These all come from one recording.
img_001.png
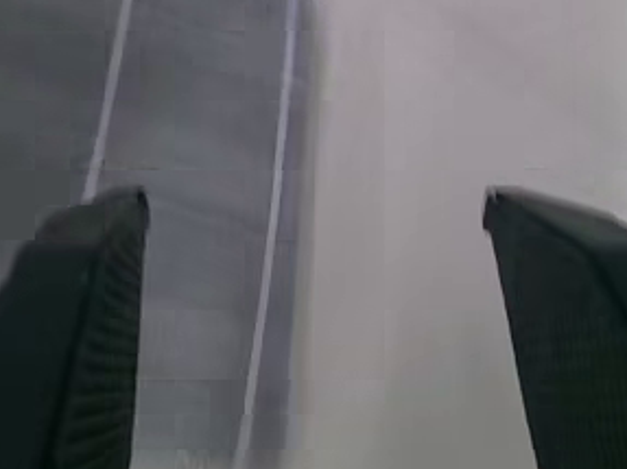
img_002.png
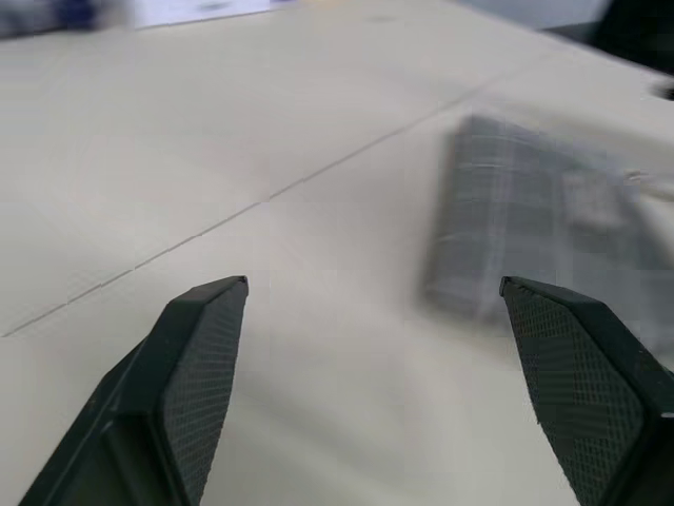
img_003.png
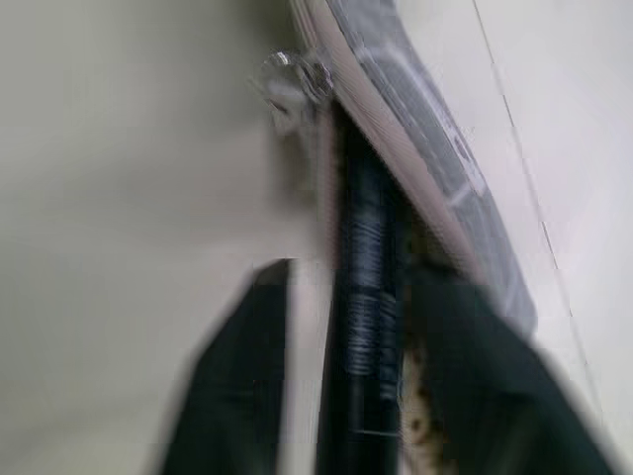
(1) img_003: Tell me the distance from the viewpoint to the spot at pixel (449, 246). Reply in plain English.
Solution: 9.0 cm or so.
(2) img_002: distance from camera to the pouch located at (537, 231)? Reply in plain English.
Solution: Maybe 25.5 cm.
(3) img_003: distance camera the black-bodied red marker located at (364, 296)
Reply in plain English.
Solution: Roughly 9.1 cm.
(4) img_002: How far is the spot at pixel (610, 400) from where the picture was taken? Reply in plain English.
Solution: Around 6.3 cm.
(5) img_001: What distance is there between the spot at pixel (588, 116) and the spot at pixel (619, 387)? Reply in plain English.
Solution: Around 20.7 cm, point to point.
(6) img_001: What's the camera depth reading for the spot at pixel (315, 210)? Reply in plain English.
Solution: The spot at pixel (315, 210) sits about 20.7 cm away.
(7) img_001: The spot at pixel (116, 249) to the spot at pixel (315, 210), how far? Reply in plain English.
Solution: Close to 12.8 cm.
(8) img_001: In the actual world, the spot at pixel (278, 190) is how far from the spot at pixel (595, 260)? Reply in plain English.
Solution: Roughly 13.3 cm in a straight line.
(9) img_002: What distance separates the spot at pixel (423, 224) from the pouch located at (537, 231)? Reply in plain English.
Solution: That's roughly 7.3 cm.
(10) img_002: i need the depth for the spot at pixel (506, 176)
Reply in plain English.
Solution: It's roughly 29.7 cm from the lens.
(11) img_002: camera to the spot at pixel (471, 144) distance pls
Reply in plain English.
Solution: Roughly 32.5 cm from the viewpoint.
